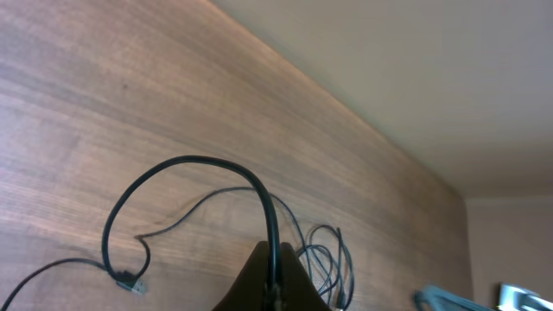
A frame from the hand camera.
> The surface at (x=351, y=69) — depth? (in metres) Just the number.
0.545
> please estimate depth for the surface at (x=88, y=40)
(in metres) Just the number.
0.320
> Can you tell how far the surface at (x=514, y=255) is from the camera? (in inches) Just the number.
33.5
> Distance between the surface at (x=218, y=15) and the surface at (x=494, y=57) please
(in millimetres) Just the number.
457
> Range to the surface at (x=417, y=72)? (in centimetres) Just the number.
51.8
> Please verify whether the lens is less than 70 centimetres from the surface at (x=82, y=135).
yes
